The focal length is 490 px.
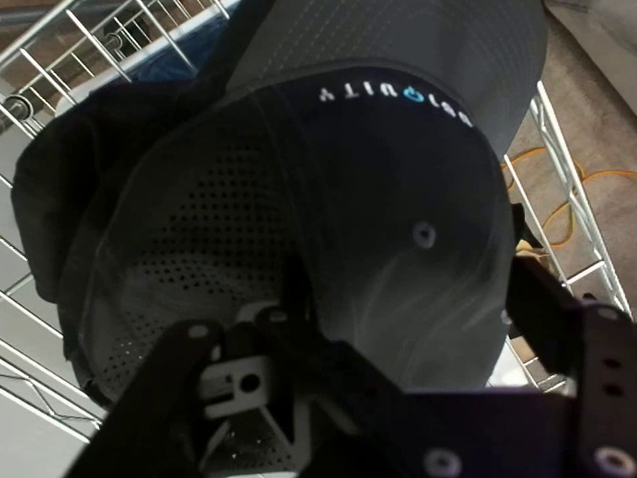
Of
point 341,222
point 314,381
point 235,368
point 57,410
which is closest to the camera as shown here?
point 314,381

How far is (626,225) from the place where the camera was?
156.1cm

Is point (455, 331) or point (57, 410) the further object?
point (57, 410)

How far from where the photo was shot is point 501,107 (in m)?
0.220

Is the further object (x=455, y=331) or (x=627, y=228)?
(x=627, y=228)

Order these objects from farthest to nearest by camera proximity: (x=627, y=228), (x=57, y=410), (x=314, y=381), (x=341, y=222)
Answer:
1. (x=627, y=228)
2. (x=57, y=410)
3. (x=341, y=222)
4. (x=314, y=381)

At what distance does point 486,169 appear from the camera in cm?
17.5

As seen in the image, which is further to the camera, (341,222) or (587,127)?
(587,127)

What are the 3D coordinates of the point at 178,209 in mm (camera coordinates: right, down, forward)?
(-48, -10, 168)

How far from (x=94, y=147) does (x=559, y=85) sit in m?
1.346

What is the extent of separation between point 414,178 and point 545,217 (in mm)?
1521

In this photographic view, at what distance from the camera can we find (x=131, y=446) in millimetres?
81

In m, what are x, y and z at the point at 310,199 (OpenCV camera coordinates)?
(-0.003, -0.013, 0.160)

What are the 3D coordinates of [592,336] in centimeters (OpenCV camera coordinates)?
(6.1, 2.2, 10.8)

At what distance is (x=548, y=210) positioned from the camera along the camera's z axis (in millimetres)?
1514

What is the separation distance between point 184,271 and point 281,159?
0.051 metres

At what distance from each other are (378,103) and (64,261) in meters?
0.181

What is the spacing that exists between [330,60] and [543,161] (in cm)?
141.6

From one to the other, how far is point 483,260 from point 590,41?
1126mm

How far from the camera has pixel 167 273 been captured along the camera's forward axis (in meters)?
0.172

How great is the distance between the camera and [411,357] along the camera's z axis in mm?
175

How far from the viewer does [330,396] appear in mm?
87

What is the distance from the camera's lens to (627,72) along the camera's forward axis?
3.449 feet
